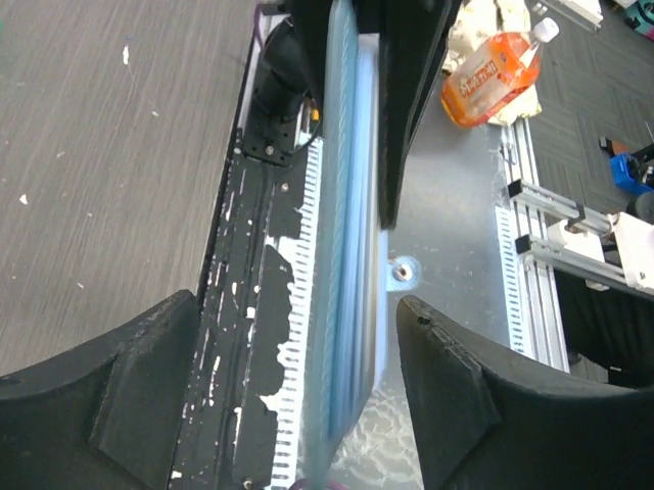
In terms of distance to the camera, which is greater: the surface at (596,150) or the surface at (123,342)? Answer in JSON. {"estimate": "surface at (596,150)"}
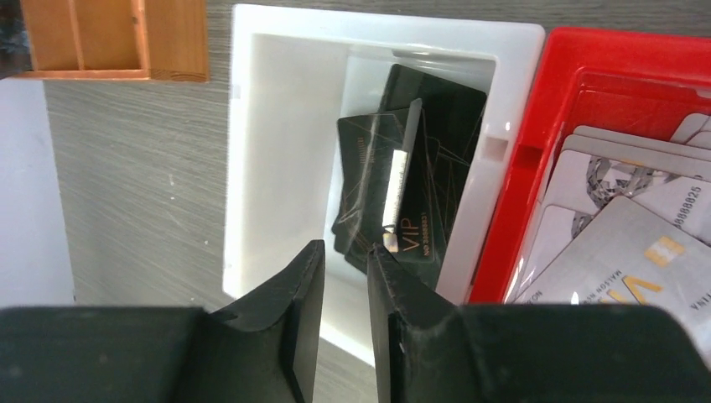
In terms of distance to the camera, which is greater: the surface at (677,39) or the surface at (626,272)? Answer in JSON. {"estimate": "surface at (626,272)"}
